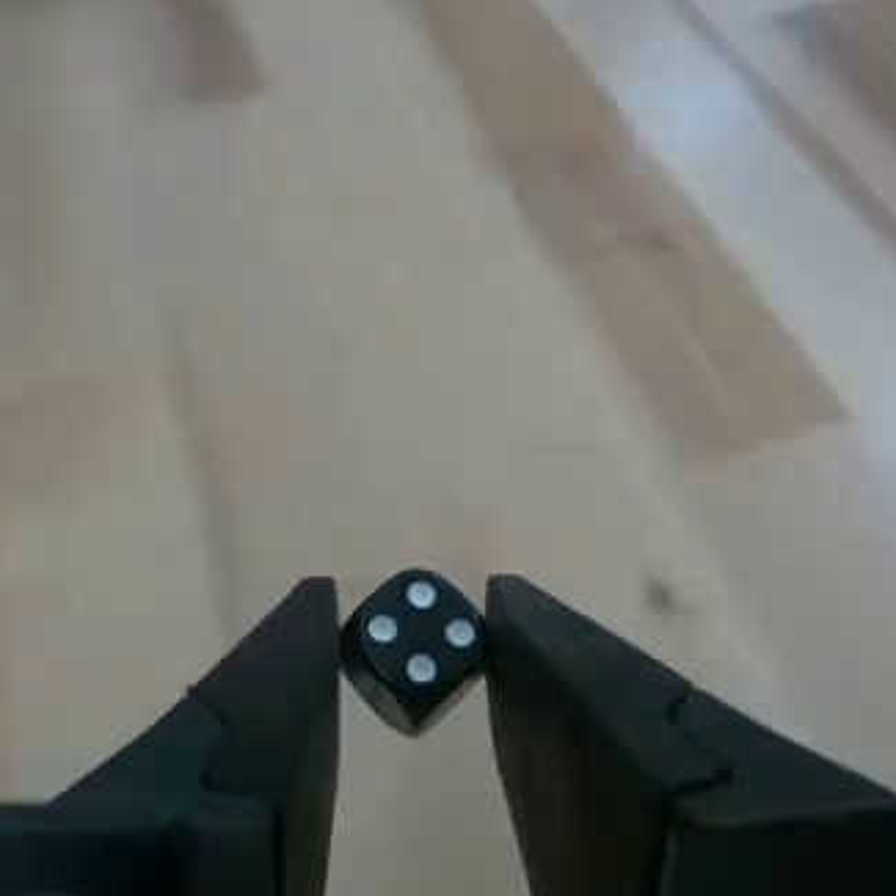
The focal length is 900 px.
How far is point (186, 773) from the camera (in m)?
0.061
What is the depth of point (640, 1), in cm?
27.4
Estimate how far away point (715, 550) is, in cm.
16.9
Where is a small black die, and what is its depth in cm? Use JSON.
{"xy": [414, 629], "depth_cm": 9.9}
